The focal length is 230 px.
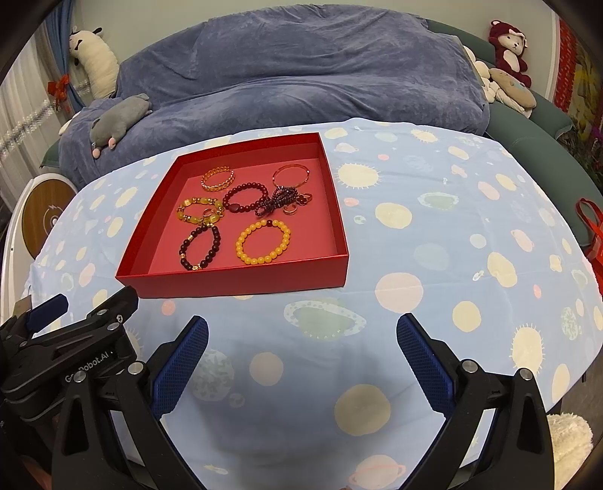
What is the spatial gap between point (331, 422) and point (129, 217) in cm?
42.5

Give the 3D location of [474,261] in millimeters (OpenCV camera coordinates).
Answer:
(201, 9, 221)

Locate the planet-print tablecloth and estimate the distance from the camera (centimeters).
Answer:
[433, 264], 22.6 centimeters

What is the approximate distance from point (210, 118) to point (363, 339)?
941mm

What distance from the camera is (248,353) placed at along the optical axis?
0.190 metres

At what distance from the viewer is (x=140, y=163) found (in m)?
0.466

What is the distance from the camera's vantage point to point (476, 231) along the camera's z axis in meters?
0.245

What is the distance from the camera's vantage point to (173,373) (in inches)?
2.47

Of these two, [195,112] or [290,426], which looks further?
[195,112]

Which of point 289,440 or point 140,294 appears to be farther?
point 140,294

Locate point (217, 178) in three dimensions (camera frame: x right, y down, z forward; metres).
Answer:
(-0.140, -0.123, 0.352)

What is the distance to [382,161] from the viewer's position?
34.6 centimetres

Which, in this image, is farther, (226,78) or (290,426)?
(226,78)

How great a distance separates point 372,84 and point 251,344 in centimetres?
106.4

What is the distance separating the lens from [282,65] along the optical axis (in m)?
0.902

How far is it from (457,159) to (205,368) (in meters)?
0.508

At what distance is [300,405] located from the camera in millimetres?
161

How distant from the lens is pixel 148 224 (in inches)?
10.15
